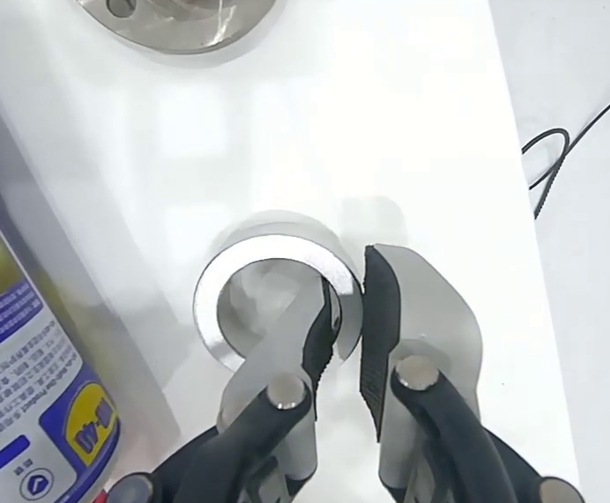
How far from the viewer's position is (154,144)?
12.6 cm

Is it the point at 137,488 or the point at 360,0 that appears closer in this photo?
the point at 137,488

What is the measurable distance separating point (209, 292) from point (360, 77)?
3.03 inches

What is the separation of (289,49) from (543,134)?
68.9cm

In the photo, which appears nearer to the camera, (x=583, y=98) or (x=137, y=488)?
(x=137, y=488)

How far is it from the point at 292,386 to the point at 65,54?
0.339 feet

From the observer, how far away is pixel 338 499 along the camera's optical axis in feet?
0.572

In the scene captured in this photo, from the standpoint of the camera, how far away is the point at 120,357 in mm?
150

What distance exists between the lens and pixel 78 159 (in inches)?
5.03

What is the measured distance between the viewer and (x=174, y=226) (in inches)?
5.29

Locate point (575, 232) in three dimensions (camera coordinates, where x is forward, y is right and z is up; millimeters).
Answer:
(711, 490, 29)

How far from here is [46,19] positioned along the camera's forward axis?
0.377 ft

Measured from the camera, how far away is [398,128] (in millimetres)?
124

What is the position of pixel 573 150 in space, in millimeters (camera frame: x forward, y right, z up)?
(666, 457, 168)

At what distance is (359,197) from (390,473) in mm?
77

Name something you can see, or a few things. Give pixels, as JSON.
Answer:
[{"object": "metal ring", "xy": [208, 307]}]

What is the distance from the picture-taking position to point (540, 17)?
23.81 inches

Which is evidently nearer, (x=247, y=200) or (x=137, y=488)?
(x=137, y=488)
